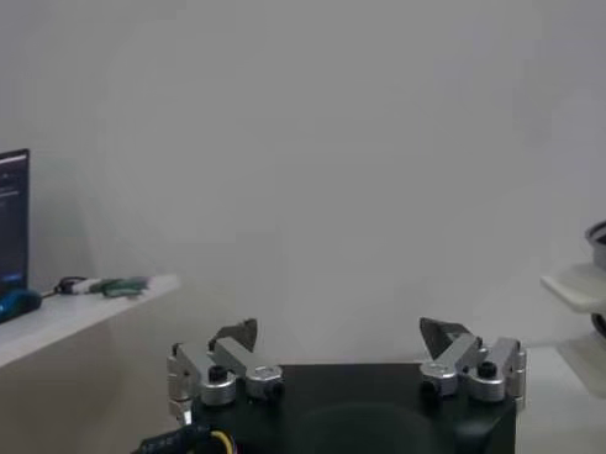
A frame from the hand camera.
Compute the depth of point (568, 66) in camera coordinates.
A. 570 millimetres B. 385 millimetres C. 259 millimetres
A. 570 millimetres
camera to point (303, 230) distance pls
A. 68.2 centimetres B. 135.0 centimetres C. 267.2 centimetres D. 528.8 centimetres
A. 68.2 centimetres
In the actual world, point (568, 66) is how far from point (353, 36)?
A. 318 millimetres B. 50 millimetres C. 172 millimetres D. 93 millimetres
A. 318 millimetres
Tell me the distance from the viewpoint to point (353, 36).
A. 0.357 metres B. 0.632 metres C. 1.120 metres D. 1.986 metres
B. 0.632 metres
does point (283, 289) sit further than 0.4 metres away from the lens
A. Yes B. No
A. Yes
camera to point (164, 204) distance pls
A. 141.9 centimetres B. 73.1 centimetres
B. 73.1 centimetres
